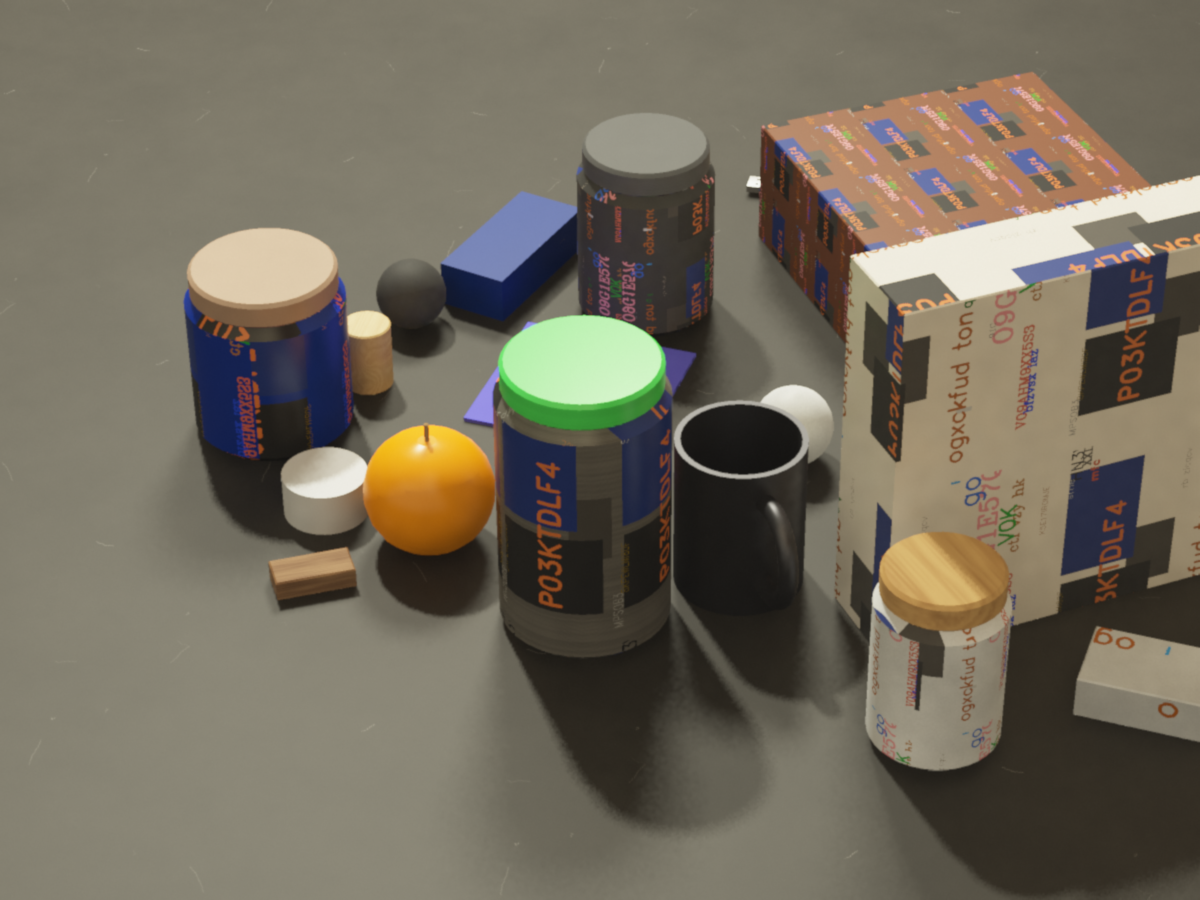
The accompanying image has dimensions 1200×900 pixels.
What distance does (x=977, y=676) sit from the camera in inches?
54.92

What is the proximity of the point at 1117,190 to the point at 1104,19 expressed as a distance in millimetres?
362

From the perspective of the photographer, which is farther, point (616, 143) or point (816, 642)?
point (616, 143)

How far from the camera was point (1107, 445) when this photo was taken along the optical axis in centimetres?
147.4

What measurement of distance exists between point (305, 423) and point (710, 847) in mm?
367

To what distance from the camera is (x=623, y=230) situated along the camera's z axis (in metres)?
1.688

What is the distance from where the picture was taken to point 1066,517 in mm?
1491

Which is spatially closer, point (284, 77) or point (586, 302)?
point (586, 302)

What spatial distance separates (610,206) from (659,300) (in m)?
0.065

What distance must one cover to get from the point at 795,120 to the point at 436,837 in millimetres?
564

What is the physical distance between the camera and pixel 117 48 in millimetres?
2019

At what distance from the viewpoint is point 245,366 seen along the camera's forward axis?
1.596m

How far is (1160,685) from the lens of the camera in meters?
1.445

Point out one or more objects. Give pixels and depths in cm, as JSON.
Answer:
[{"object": "cylinder", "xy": [370, 352], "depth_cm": 167.1}, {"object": "jar", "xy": [646, 222], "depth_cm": 168.2}]

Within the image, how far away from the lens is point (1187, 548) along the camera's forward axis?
1536 millimetres

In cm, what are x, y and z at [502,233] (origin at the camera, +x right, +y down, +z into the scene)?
(-5.7, -12.6, 177.4)

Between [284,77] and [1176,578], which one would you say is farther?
[284,77]

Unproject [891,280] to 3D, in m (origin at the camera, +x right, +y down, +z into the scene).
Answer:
(0.134, -0.078, 1.402)
